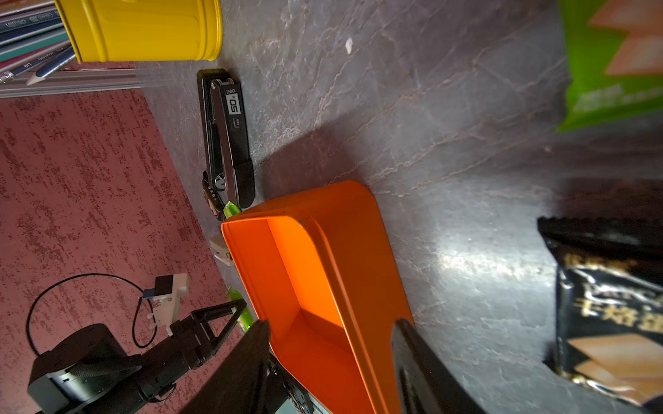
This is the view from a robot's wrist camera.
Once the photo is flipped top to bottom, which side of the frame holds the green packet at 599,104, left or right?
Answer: Right
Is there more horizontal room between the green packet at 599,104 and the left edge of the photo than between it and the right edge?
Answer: Yes
